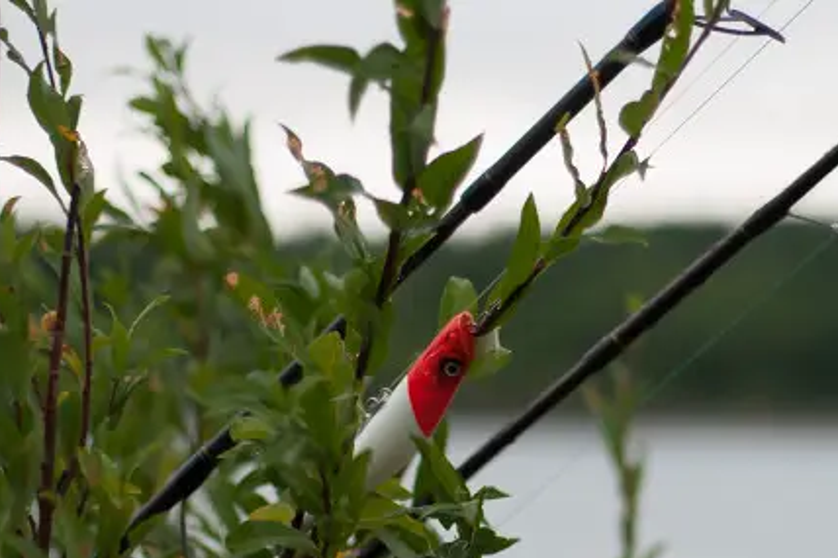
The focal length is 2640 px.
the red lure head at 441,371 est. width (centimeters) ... 1.9
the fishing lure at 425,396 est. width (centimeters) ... 2.0
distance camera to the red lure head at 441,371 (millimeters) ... 962
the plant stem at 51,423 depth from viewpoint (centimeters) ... 93.7
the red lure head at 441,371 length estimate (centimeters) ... 4.7
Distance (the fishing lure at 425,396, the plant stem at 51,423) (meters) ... 0.134
